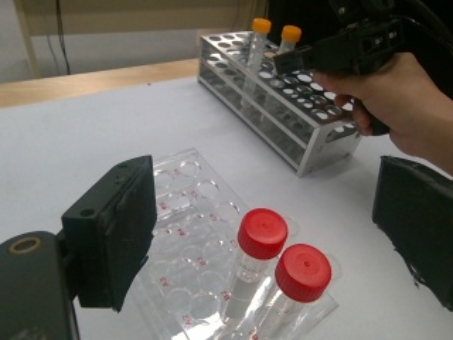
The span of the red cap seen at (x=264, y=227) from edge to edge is 2.0 cm.
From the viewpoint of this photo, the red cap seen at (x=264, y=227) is 13.2 cm away.
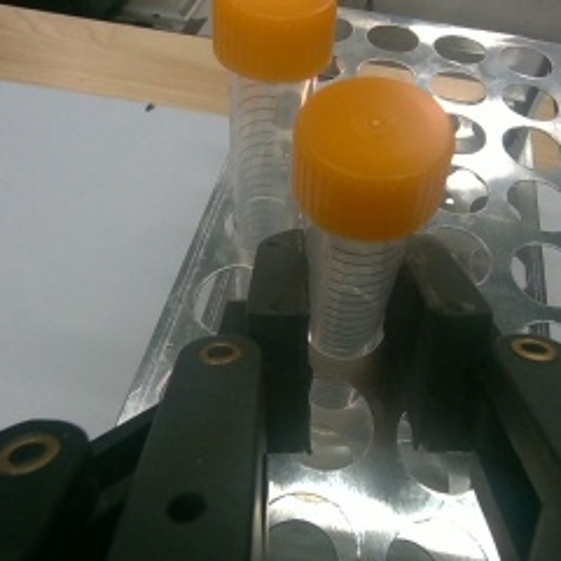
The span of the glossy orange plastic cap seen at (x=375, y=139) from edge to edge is 1.7 cm.
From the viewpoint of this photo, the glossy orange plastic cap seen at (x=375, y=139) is 5.6 cm away.
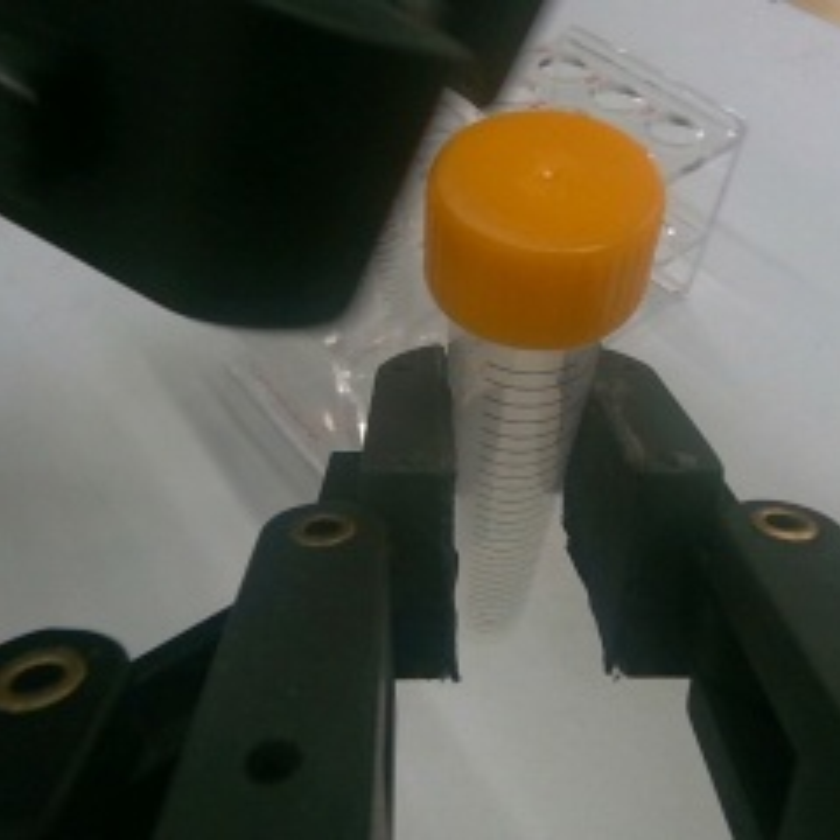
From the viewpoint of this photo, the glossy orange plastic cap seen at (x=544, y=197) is 5.7 cm away.
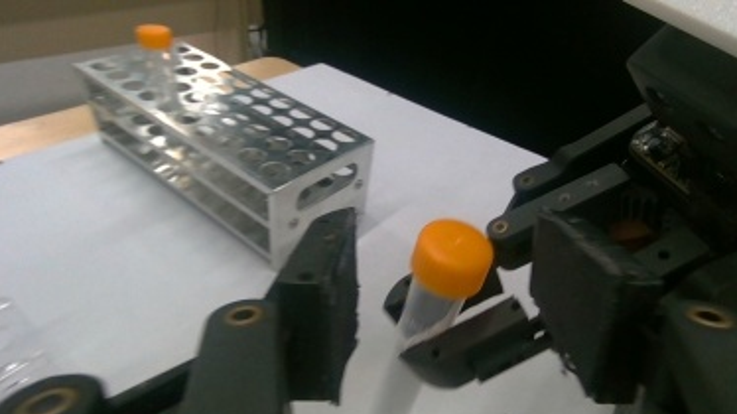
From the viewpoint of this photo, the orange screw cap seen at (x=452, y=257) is 11.0 cm away.
